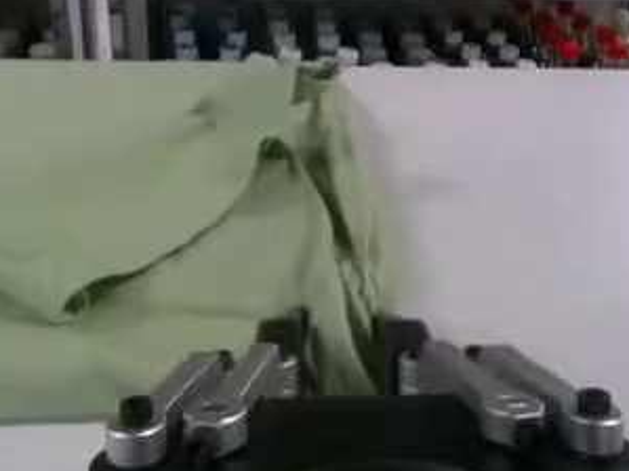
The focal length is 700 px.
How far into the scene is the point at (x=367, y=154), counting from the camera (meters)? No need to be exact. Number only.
0.32
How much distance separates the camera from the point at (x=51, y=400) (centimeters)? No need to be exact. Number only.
20
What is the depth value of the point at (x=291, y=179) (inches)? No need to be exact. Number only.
12
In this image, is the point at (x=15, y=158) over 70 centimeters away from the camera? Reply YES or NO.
NO
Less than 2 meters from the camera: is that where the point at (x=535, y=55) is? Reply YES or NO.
YES
